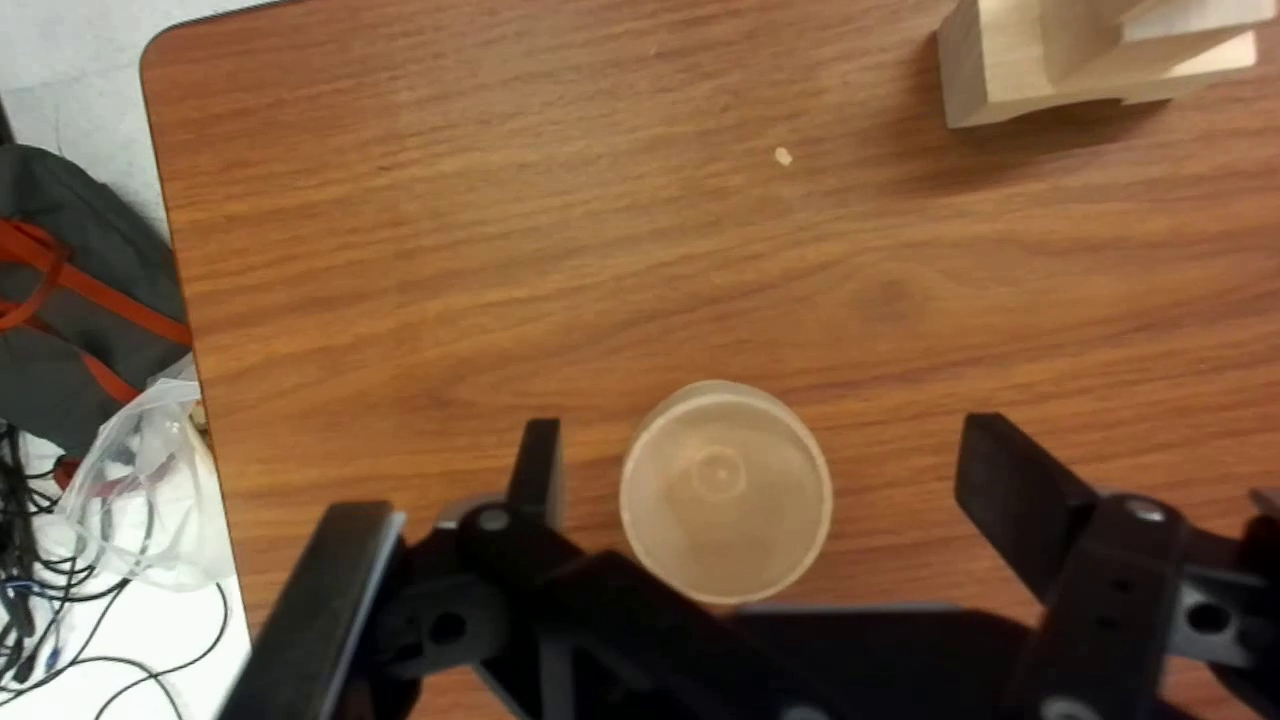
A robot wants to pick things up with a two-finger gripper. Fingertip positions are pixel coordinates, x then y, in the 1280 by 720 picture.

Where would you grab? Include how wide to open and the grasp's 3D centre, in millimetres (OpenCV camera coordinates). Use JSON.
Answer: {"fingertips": [[583, 471], [857, 452]], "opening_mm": 65, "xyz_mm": [18, 24, 174]}

